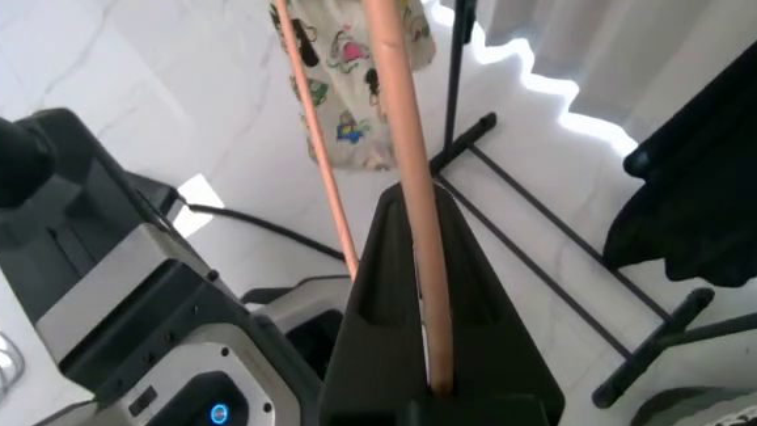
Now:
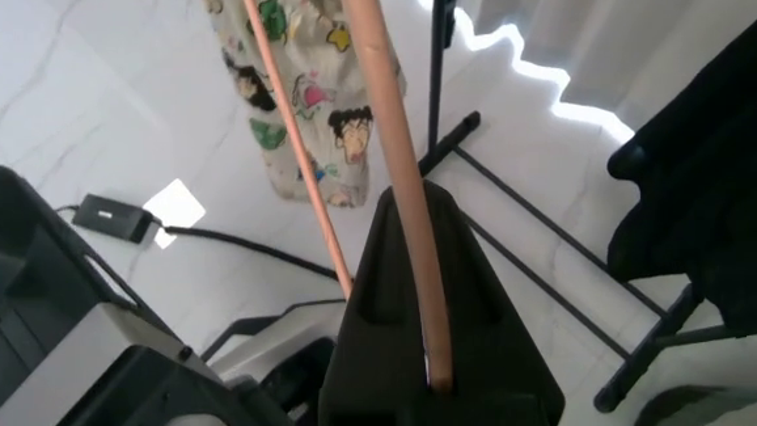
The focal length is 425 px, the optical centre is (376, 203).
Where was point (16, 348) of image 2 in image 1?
[70, 258]
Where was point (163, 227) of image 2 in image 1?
[187, 204]
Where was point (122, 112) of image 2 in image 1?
[157, 96]
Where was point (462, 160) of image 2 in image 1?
[477, 158]
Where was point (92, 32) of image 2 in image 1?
[134, 22]
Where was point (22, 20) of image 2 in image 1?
[72, 9]
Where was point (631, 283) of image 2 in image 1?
[636, 285]
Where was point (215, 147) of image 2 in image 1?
[241, 133]
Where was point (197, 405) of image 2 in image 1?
[221, 316]
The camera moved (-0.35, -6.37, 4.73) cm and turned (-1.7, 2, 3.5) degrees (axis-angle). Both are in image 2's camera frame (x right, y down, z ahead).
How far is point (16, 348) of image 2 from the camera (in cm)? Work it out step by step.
In image 1: (70, 258)
Lens distortion: too large to triangulate
Depth by eye ≈ 35.8 cm
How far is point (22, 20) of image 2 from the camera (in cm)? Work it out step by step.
In image 1: (72, 9)
Lens distortion: small
With the camera's turn undone = (72, 9) rotated by (1.7, -2, -3.5) degrees = (32, 8)
Parallax in y = 8 - 20 = -12 px
Pixels from centre = 8 - 203 = -195 px
Depth = (focal length · move down - pixels from centre · move ahead) / parallax = (425 · (-6.37) - (-195) · 4.73) / (-12) = (-2707.25 - (-922.35)) / (-12) = -1784.9 / (-12) = 148.7 cm
